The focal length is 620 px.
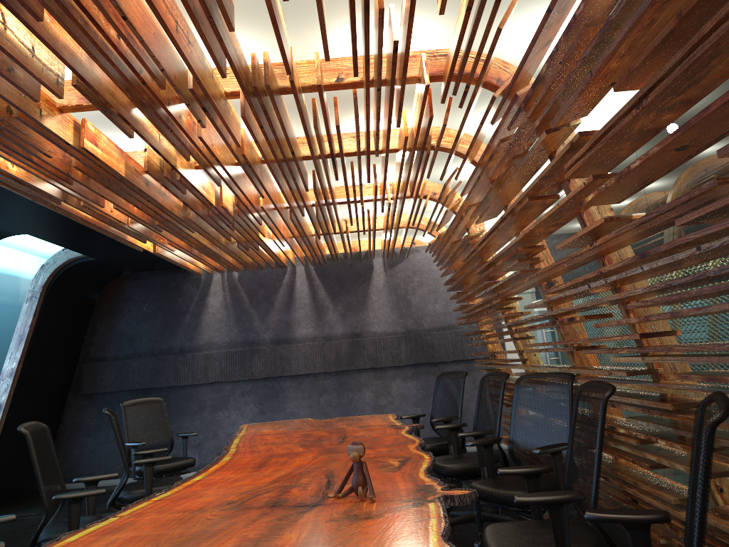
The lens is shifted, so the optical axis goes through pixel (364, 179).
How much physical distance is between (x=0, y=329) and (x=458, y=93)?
7864mm

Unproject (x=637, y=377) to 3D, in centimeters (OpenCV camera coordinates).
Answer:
(242, 175, 553)

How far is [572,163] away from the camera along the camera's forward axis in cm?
312

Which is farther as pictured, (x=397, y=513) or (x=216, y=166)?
(x=216, y=166)

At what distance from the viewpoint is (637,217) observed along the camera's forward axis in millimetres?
3000

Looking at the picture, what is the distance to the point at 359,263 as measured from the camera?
9.91 metres

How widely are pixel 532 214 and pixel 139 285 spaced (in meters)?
7.39

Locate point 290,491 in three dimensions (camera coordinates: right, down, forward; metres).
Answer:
(-0.38, 1.59, 3.17)

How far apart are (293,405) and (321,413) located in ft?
1.42

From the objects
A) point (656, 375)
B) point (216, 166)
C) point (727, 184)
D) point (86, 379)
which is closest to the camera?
point (727, 184)

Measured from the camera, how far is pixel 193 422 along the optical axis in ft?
30.5

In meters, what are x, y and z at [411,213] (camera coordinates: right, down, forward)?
(0.52, 0.37, 6.85)

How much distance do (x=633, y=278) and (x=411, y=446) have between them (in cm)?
214

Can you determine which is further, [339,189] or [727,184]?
[339,189]

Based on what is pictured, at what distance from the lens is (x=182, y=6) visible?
3766mm

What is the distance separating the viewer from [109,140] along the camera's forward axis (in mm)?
4490

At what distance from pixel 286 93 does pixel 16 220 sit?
3760 mm

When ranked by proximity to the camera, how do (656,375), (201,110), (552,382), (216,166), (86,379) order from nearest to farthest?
(656,375) → (201,110) → (552,382) → (216,166) → (86,379)

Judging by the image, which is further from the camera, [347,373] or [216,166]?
[347,373]

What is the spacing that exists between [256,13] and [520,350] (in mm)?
3696

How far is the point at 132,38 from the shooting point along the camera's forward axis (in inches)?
114

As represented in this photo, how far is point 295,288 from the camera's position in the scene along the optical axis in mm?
9808

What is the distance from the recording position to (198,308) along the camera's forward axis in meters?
9.74
